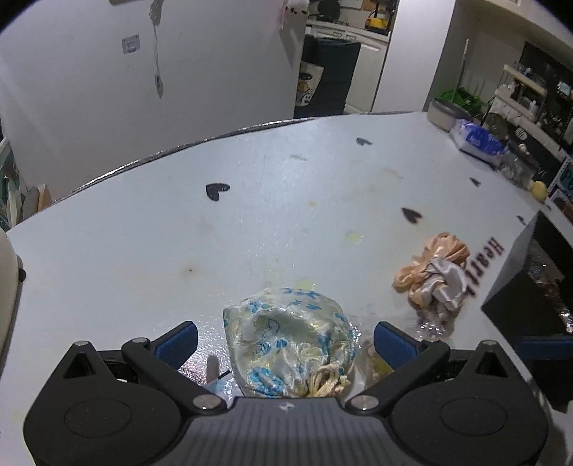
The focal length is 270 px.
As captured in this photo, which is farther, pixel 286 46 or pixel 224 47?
pixel 286 46

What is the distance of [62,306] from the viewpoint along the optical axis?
171 millimetres

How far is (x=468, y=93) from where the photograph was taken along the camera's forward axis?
129.4 cm

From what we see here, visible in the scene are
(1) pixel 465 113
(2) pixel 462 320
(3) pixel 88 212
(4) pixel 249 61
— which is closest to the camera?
(2) pixel 462 320

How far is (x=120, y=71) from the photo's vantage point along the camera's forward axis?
54.5cm

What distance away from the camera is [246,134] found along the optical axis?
1.173ft

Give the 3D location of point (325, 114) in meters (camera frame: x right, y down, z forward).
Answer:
(0.208, -0.779, 1.246)

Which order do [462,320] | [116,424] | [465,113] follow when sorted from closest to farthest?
[116,424], [462,320], [465,113]

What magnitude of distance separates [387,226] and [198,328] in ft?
0.696

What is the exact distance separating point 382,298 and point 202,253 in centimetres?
15.9

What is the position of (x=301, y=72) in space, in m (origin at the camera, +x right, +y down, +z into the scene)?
(0.072, -0.859, 0.987)

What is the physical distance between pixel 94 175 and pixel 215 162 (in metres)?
0.751

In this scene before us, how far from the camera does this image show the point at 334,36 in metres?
1.671

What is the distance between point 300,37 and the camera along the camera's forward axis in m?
0.786

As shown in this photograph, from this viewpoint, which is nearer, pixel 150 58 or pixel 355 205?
pixel 355 205

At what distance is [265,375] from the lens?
0.380 feet

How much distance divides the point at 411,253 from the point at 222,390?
0.707 feet

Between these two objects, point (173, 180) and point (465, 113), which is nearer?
point (173, 180)

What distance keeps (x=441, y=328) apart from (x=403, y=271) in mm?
63

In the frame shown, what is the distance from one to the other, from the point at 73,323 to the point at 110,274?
5.7 centimetres

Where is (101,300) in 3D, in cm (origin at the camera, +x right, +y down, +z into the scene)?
(-15.3, 3.2, 18.3)

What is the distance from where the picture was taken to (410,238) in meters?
0.265

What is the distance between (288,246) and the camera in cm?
23.9
